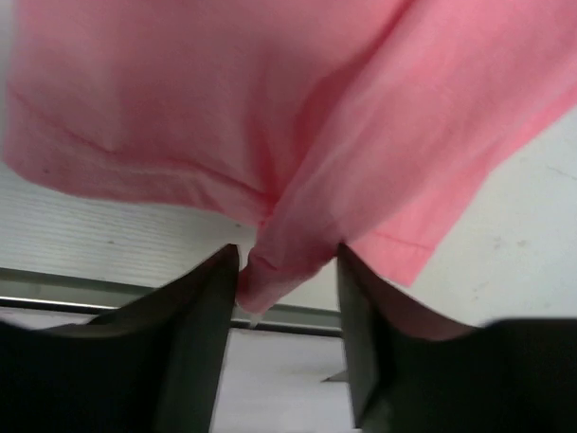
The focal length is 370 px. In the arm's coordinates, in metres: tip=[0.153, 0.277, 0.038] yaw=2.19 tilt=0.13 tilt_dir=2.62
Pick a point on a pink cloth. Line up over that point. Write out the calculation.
Pink cloth: at (327, 111)
Where the gripper would land: (287, 252)
Gap right in the picture: about 0.016 m
Gap up in the picture: about 0.052 m
Picture right, in the arm's axes = (cos(yaw), sin(yaw)) = (cos(2.19), sin(2.19)) = (-0.580, 0.814)
Picture up, in the arm's axes = (-sin(yaw), cos(yaw)) = (-0.814, -0.580)
Move = gap right * picture right + gap up * picture up = 0.016 * (-0.580, 0.814) + 0.052 * (-0.814, -0.580) = (-0.052, -0.017) m
Goal = tip + move = (0.153, 0.277) + (-0.052, -0.017) = (0.101, 0.260) m
Length of the move = sqrt((-0.052)^2 + (-0.017)^2) = 0.055 m
Lined up to begin with (within 0.02 m)? 0.055 >= 0.02, so no
